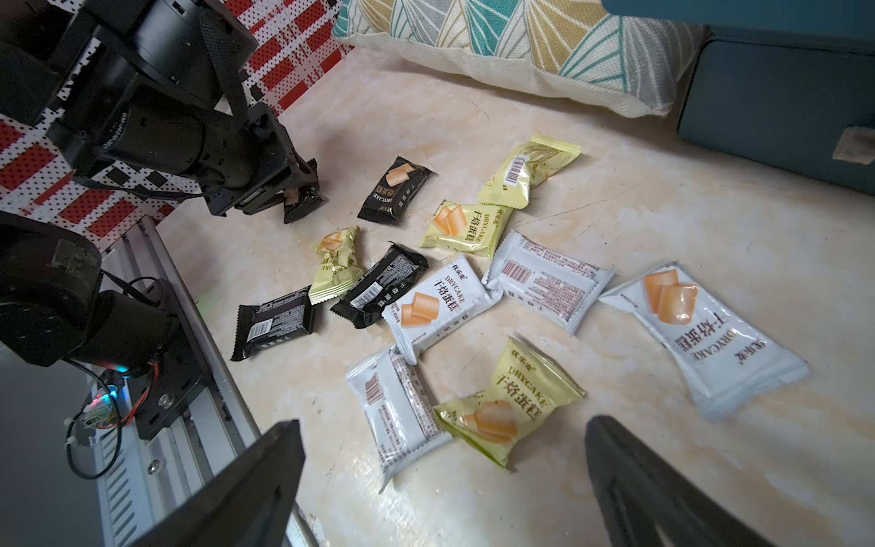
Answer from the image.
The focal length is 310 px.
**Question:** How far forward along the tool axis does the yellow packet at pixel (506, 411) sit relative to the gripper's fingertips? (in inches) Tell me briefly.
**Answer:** 2.3 inches more.

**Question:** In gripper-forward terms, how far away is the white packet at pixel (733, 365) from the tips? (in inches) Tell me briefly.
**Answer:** Something like 2.4 inches.

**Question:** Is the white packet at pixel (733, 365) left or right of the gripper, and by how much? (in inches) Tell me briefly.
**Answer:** Roughly 6.0 inches to the right.

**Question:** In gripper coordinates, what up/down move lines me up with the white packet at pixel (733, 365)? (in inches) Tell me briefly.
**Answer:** Move 1.0 inches down.

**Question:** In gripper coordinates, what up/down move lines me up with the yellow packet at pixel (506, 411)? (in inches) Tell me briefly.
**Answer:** Go 2.1 inches down.

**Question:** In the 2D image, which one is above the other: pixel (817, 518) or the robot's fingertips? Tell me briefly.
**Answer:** In the 2D image, the robot's fingertips are above pixel (817, 518).

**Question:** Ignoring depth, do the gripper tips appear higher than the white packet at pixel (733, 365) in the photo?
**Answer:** No.

